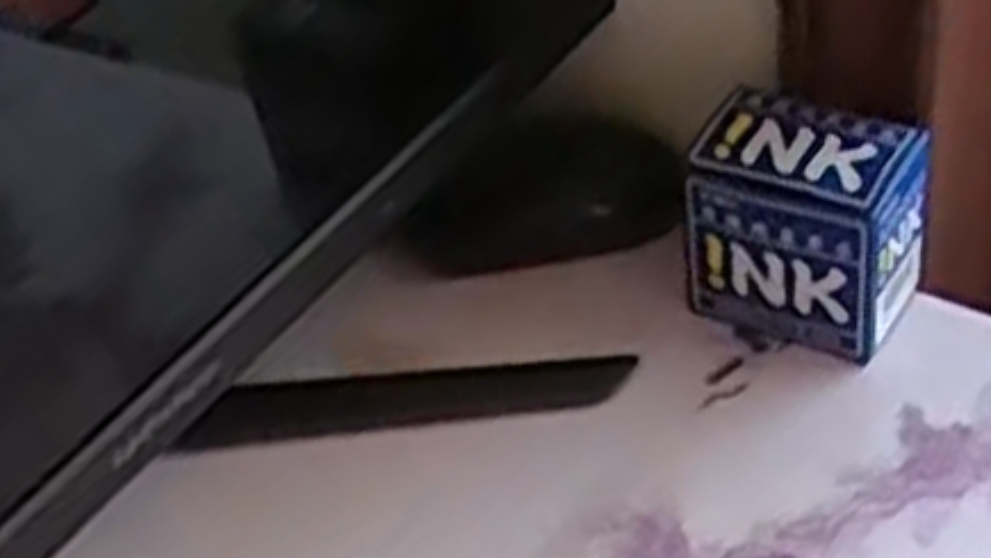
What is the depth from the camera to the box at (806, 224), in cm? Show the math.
Edges: (802, 98), (804, 347)
Actual size across the line of sight ~ 8.8 cm
Size in pixels = sqrt((804 - 802)**2 + (347 - 98)**2) = 249 px
Focal length ~ 1700 px
Depth = focal length * actual size / size in pixels = 1700 * 8.8 / 249 = 60.1 cm
